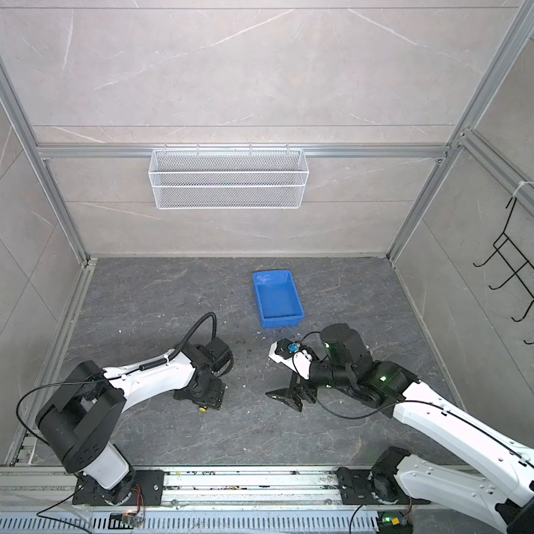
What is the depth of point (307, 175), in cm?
87.5
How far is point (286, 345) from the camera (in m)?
0.635
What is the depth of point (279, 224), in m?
1.168
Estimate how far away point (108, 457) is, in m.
0.567
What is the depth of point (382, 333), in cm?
102.3
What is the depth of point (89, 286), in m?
1.153
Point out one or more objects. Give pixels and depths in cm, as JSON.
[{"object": "aluminium base rail", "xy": [167, 498], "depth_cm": 73.7}, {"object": "white wire mesh basket", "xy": [276, 181], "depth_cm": 90.5}]
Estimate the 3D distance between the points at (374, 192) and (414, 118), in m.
0.233
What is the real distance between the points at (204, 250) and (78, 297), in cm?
48.3
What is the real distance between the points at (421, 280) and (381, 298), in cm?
14.9
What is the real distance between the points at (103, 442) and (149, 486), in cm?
35.7
